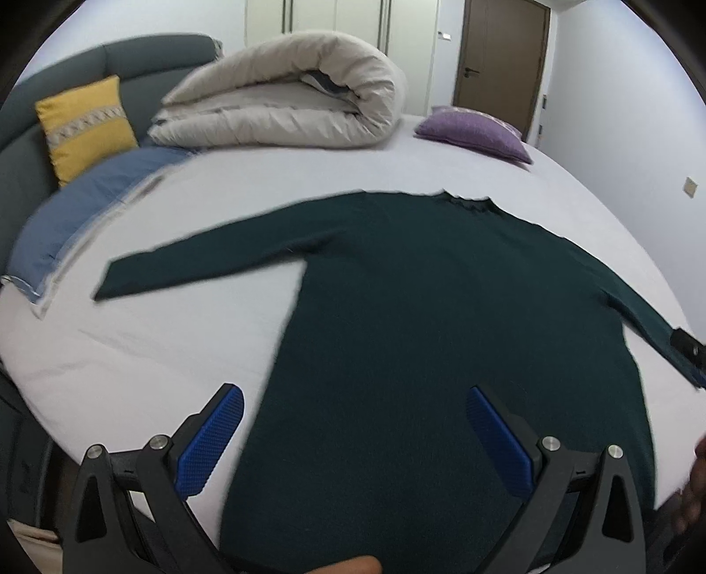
Operator: Is there a purple cushion in this image? Yes or no?
Robot: yes
Operator: What's the as-the-crow-flies distance from pixel column 276, row 470 to the rolled beige duvet at column 287, row 111? Answer in a sentence. If something is missing from the image, reply 'None'.
Robot: The distance of pixel column 276, row 470 from the rolled beige duvet at column 287, row 111 is about 0.81 m.
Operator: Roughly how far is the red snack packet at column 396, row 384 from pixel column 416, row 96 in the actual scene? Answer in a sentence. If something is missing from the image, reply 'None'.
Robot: None
Operator: Point to a white bed, then give the depth in m. If something is missing from the image, reply 'None'.
Robot: column 155, row 335, 0.24 m
